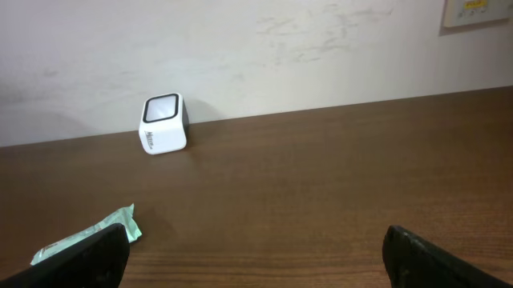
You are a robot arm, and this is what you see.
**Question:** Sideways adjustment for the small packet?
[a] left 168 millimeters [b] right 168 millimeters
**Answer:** a

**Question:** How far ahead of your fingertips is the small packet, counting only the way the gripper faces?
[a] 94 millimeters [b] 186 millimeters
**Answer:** b

